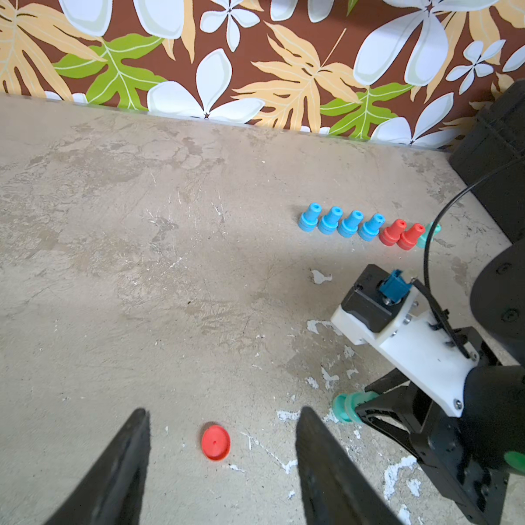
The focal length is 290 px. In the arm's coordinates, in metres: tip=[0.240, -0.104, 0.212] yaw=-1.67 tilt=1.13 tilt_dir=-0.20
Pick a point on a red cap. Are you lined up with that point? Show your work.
Red cap: at (215, 442)
Spot straight below the gripper: (176, 471)
Offset right in the image ≈ 0.033 m
Offset up in the image ≈ 0.020 m
Image right, in the arm's axes = (cos(yaw), sin(yaw)) = (cos(-1.67), sin(-1.67)) = (-0.099, -0.995)
Image up, in the arm's axes = (-sin(yaw), cos(yaw)) = (0.995, -0.099)
Move = offset right × image right + offset up × image up = 0.033 × (-0.099, -0.995) + 0.020 × (0.995, -0.099) = (0.017, -0.035) m
Goal = tip + move = (0.240, -0.104) + (0.017, -0.035) = (0.257, -0.139) m
Distance to move = √(0.017² + (-0.035)²) = 0.039 m
Lined up (within 0.02 m)? 0.039 ≥ 0.02, so no
